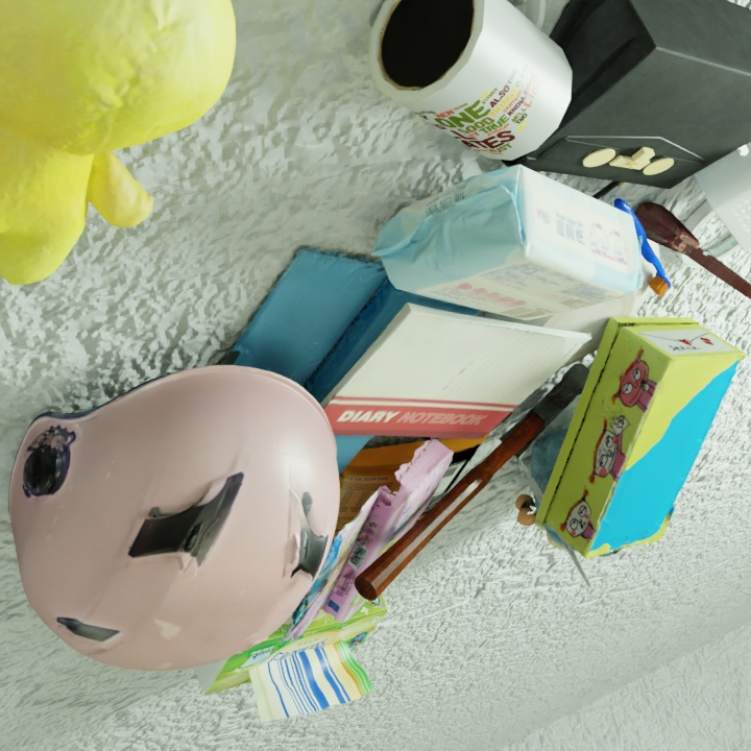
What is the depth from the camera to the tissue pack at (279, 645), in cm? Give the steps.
Edge pixels: (197, 674), (386, 612)
Physical size across the line of sight ~ 21.0 cm
Size in pixels = sqrt((386 - 197)**2 + (674 - 612)**2) = 199 px
Focal length ~ 960 px
Depth = focal length * physical size / size in pixels = 960 * 21.0 / 199 = 101.3 cm
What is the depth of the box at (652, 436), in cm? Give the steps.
Edge pixels: (687, 318), (580, 554)
Physical size across the line of sight ~ 24.3 cm
Size in pixels = sqrt((687 - 580)**2 + (554 - 318)**2) = 259 px
Depth = focal length * physical size / size in pixels = 960 * 24.3 / 259 = 90.1 cm
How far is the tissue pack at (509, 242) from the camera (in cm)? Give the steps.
Edge pixels: (390, 281), (630, 216)
Physical size across the line of sight ~ 17.1 cm
Size in pixels = sqrt((630 - 390)**2 + (281 - 216)**2) = 249 px
Depth = focal length * physical size / size in pixels = 960 * 17.1 / 249 = 65.9 cm
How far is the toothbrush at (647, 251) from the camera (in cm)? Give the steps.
Edge pixels: (617, 198), (665, 292)
Physical size across the line of sight ~ 8.6 cm
Size in pixels = sqrt((665 - 617)**2 + (292 - 198)**2) = 106 px
Depth = focal length * physical size / size in pixels = 960 * 8.6 / 106 = 77.9 cm
